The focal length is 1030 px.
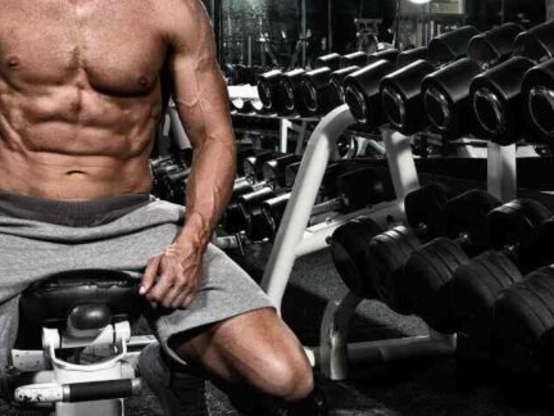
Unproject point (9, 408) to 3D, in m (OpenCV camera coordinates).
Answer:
(-0.69, 0.52, 2.79)

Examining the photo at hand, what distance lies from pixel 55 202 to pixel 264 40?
16.5 ft

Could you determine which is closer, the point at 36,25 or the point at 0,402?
the point at 36,25

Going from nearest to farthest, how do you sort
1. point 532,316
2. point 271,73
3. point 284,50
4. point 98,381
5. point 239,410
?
1. point 98,381
2. point 532,316
3. point 239,410
4. point 271,73
5. point 284,50

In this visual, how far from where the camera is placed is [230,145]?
1.93m

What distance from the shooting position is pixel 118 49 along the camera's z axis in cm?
191

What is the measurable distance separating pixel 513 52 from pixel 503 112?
0.46 meters

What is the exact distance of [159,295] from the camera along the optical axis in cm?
173

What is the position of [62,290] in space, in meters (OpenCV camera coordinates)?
(-0.35, 0.13, 1.74)

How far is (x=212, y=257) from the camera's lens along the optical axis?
194cm

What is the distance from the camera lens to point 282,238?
9.34ft

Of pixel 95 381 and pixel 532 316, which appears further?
pixel 532 316

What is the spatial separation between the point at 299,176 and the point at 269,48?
4.07 metres

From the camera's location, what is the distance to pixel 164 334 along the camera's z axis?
5.98 feet

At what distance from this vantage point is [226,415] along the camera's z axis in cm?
268

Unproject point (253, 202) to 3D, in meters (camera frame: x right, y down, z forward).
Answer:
(-0.07, -0.02, 3.36)

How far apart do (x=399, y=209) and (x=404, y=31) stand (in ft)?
9.77

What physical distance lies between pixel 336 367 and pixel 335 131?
67 cm

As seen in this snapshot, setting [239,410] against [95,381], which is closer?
[95,381]

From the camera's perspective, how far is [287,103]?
11.3 ft

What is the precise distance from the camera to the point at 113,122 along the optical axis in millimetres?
1941

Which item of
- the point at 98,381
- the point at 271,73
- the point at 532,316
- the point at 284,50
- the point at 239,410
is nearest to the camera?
the point at 98,381

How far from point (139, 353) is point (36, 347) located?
196mm
